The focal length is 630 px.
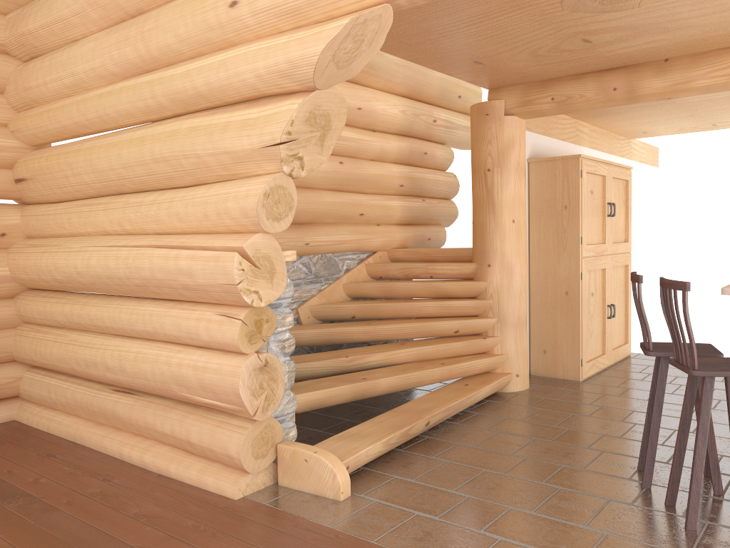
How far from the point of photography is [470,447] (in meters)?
4.74

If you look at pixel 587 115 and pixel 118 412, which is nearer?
pixel 118 412

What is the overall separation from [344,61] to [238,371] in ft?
6.18

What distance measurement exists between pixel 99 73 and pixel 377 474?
3.51m

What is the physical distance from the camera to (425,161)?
7631mm

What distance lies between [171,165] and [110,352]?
1515 millimetres

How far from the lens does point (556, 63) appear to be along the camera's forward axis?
544 cm

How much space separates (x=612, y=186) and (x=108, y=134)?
18.0 ft

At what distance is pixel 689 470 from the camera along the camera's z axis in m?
4.18

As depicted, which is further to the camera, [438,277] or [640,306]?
[438,277]

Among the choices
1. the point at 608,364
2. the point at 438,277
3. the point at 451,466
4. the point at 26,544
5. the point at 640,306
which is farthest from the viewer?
the point at 608,364

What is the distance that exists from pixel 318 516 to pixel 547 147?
17.6 feet

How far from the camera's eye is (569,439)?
485 centimetres

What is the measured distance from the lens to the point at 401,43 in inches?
188

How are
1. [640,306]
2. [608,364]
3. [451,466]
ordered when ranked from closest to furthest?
[640,306] → [451,466] → [608,364]

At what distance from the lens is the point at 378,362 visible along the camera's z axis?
18.4 feet

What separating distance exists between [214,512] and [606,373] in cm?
496

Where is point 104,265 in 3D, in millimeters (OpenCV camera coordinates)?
(-1880, -64, 4561)

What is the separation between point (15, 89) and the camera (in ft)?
18.0

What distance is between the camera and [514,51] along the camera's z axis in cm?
505

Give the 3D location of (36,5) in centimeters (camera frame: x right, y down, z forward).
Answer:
(-271, -221, 521)

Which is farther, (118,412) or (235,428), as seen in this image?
(118,412)

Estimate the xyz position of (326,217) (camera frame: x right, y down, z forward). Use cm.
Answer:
(-38, -55, 623)
